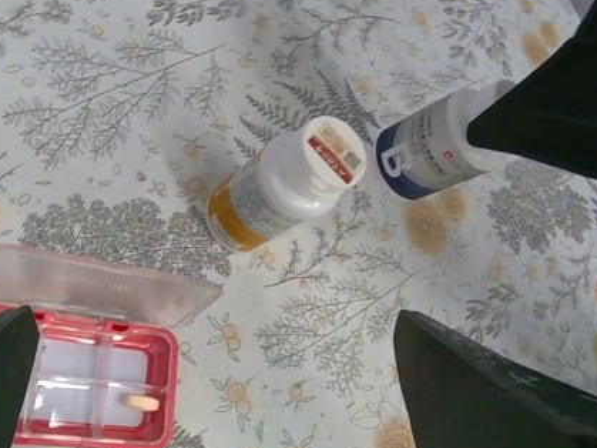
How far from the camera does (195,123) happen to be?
407 millimetres

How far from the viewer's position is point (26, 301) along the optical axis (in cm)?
31.4

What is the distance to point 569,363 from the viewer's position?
1.779 ft

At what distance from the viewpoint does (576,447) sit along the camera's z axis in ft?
0.255

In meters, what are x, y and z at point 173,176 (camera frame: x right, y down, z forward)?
(-0.081, -0.030, 0.385)

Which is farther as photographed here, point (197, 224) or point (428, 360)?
point (197, 224)

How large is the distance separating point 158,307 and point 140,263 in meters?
0.032

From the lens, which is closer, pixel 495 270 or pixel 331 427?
pixel 331 427

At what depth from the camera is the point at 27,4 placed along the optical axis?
1.197 ft

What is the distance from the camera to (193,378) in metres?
0.351

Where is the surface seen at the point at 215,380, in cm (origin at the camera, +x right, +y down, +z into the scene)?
(-5.0, 9.3, 35.9)

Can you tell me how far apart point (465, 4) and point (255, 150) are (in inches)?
12.36

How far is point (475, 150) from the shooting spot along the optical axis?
356mm

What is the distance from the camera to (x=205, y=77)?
423 mm

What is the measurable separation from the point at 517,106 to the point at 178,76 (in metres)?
0.213

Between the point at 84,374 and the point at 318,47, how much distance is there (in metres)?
0.310

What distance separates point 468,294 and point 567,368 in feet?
0.393

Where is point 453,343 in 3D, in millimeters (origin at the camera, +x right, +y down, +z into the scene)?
(29, 23, 121)

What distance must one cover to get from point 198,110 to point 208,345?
6.20 inches

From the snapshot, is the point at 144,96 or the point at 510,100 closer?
the point at 510,100

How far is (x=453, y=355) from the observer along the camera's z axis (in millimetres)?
116

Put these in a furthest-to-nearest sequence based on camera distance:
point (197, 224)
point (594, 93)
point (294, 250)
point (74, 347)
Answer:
point (294, 250)
point (197, 224)
point (74, 347)
point (594, 93)

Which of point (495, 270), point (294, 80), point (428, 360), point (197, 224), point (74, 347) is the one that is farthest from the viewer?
point (495, 270)
